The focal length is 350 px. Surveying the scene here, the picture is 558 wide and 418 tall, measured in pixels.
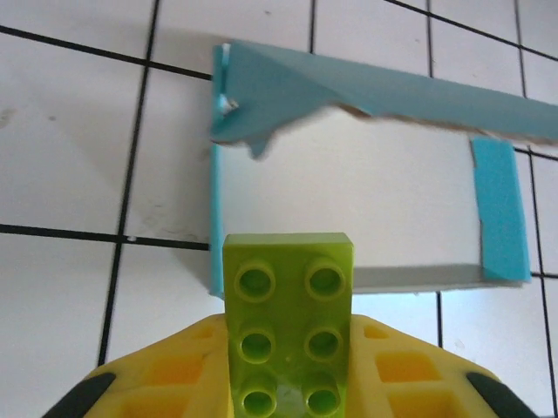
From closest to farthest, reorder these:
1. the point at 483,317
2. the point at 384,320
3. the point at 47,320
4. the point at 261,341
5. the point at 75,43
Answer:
the point at 261,341, the point at 47,320, the point at 75,43, the point at 384,320, the point at 483,317

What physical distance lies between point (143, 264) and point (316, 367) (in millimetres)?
137

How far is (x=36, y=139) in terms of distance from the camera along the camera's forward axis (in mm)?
169

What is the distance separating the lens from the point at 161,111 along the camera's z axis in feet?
0.630

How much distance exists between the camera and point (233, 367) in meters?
0.060

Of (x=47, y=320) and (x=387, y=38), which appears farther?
(x=387, y=38)

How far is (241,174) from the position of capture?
0.200 meters

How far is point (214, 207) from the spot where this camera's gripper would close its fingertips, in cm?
10.1

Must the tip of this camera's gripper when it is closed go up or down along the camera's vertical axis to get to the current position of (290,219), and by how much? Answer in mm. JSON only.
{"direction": "up", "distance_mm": 29}

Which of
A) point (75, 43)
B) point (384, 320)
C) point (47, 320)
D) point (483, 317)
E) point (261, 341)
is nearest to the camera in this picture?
point (261, 341)

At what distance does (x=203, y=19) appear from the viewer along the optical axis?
0.689ft

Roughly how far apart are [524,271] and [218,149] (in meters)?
0.211

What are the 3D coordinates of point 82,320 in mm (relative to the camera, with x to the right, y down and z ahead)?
(-93, 52, 162)

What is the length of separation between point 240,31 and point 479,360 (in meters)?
0.267

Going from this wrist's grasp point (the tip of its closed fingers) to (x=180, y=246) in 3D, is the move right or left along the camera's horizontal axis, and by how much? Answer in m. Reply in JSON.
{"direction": "left", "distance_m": 0.052}

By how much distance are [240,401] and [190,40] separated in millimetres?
203

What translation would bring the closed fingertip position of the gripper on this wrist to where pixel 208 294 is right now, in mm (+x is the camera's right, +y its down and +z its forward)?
(-38, 10, 89)

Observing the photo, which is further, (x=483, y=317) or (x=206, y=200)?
(x=483, y=317)

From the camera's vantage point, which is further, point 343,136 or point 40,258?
point 343,136

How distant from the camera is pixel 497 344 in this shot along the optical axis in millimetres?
237

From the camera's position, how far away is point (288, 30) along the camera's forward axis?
8.98 inches

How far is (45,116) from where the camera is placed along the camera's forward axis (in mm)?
173

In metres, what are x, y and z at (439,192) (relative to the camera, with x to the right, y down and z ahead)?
(0.116, -0.013, 0.244)

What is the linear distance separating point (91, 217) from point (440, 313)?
8.60 inches

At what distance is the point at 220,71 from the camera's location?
0.196 metres

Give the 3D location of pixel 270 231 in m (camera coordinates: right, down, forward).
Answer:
(-0.004, 0.012, 0.199)

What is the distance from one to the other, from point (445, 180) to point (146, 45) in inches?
8.51
